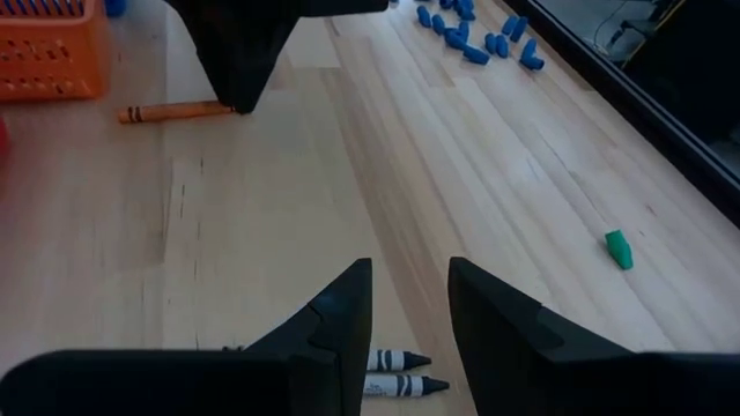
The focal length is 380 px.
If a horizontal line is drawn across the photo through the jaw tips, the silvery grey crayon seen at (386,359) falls below it.
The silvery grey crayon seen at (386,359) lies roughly 3.0 inches from the fingertips.
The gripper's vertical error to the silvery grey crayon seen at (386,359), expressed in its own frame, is 2.6 inches down.
